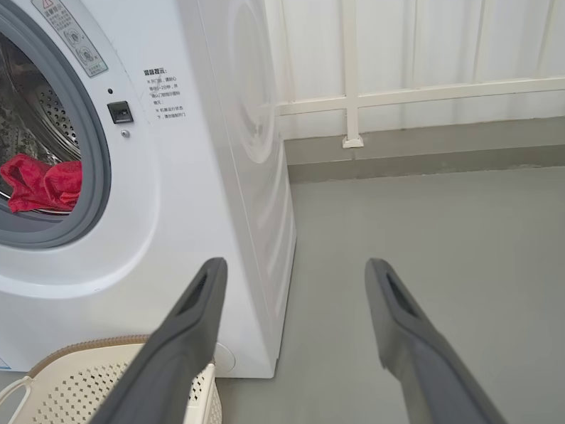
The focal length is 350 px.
[request] Estimate the camera's range to the white railing @ (469, 87). I need it in centimetres.
[reply] 108.1
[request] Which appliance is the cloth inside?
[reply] Washer
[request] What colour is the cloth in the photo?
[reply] Red
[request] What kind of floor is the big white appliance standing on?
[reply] A smooth grey floor
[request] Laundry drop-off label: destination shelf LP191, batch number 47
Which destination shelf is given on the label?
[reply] Shelf LP191
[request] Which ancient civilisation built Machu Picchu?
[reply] Machu Picchu was built by the Inca.
